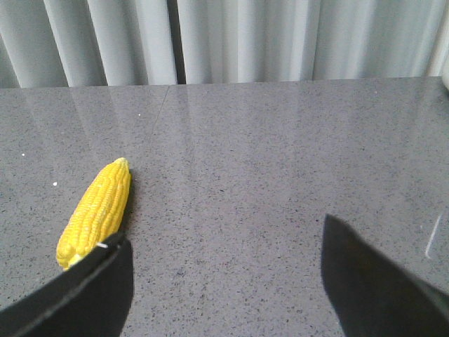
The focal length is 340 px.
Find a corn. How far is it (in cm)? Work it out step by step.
Position in the image: (95, 219)
Endpoints: (77, 204), (118, 227)
Size in pixels = sqrt((118 - 77)^2 + (227 - 204)^2) = 47 px
True size ≈ 4.9 cm
Depth = focal length * true size / size in pixels = 340 * 4.9 / 47 = 35.4 cm
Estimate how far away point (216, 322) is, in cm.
30.9
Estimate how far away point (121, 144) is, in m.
0.557
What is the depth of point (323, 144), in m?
0.536
